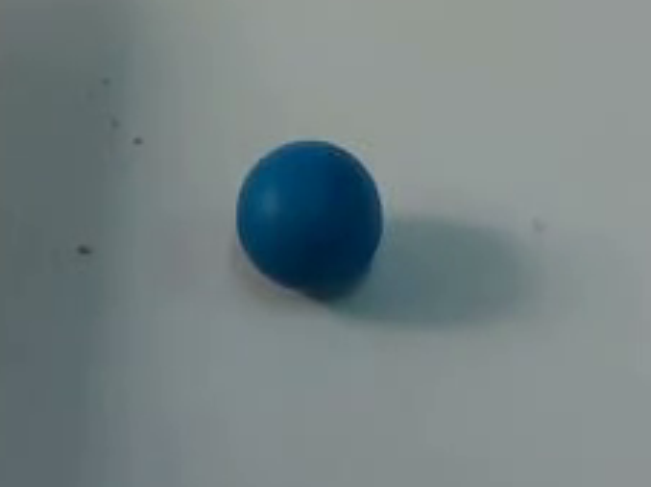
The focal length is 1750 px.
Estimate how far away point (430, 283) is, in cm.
49.0
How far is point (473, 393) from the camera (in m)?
0.46
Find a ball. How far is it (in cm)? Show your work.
Location: (309, 220)
Edge pixels: (311, 142), (311, 298)
Apparent span = 298 - 142 = 156 px
Actual span ≈ 4.3 cm
Depth = focal length · actual span / apparent span = 1750 · 4.3 / 156 = 48.2 cm
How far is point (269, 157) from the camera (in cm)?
48.1
